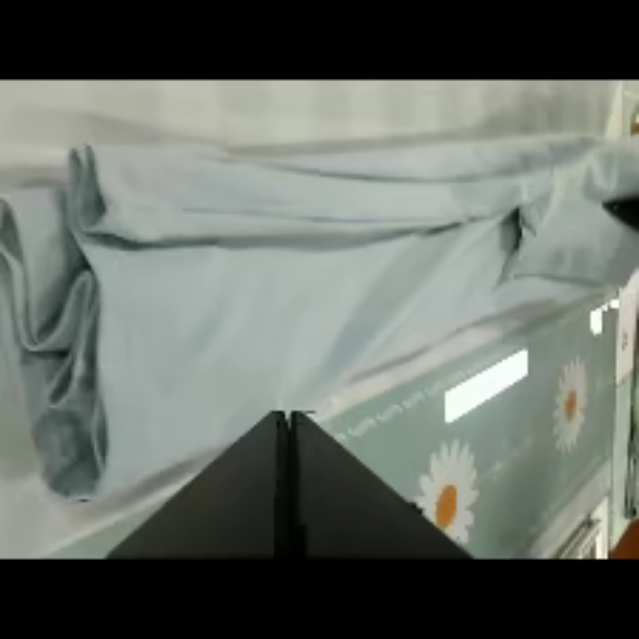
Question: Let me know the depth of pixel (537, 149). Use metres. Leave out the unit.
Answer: 0.640

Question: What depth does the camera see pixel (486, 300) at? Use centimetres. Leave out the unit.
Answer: 61.3

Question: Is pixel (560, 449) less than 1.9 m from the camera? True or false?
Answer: true

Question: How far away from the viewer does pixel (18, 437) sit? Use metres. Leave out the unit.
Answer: 0.283

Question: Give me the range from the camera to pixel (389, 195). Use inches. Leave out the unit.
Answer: 18.8

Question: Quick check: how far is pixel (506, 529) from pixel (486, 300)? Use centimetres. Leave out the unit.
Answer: 24.9

